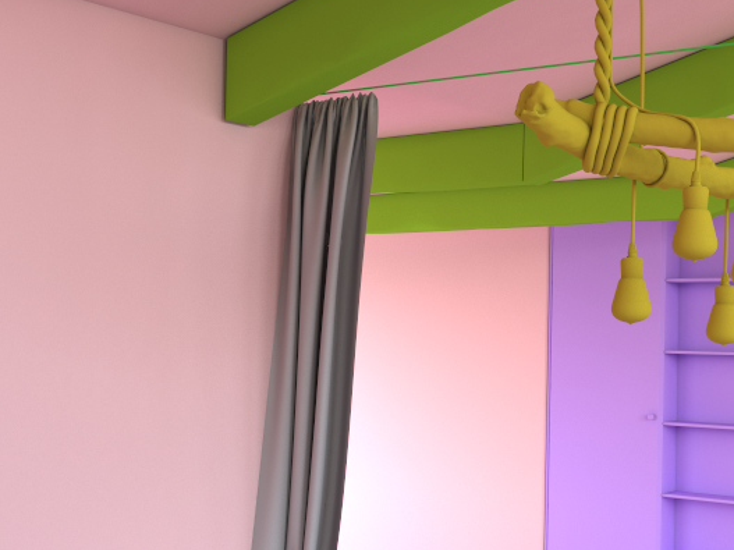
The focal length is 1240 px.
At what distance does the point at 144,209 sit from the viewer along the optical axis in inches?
152

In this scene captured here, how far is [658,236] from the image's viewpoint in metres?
8.37

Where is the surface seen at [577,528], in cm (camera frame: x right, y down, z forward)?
(144, 174, 858)

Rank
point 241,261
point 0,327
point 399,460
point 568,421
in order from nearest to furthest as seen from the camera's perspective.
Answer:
point 0,327 → point 241,261 → point 568,421 → point 399,460

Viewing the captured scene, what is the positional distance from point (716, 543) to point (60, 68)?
615 cm

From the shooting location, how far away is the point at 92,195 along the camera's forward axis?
12.1 feet

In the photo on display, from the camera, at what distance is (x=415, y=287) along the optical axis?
31.1 feet

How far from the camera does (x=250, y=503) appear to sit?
424 cm

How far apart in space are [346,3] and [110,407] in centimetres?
144

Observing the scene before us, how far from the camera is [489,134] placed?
589 cm

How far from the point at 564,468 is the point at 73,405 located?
5615mm

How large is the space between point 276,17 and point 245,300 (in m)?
0.95

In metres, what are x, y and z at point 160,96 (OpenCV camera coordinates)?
(-0.66, -0.57, 3.93)

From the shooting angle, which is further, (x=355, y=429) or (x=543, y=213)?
(x=355, y=429)

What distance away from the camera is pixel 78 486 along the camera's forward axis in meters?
3.62

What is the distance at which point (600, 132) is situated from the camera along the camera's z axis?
3.09 meters

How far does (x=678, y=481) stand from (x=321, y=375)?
495 centimetres

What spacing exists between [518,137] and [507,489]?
12.5ft

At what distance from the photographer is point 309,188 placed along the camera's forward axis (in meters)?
4.31

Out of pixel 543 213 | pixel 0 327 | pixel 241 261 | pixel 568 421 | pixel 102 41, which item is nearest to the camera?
pixel 0 327

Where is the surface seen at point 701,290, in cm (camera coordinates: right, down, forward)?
(220, 11, 844)

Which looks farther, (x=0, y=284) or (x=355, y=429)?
(x=355, y=429)
